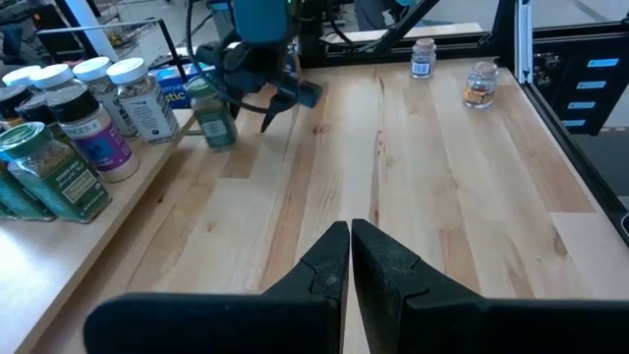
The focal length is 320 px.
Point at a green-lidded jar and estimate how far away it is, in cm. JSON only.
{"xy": [46, 166], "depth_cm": 29.8}
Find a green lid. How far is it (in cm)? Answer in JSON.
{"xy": [25, 138], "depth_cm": 28.4}
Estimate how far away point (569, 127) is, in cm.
67.0
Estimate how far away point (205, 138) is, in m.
0.484
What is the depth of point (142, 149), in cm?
43.8
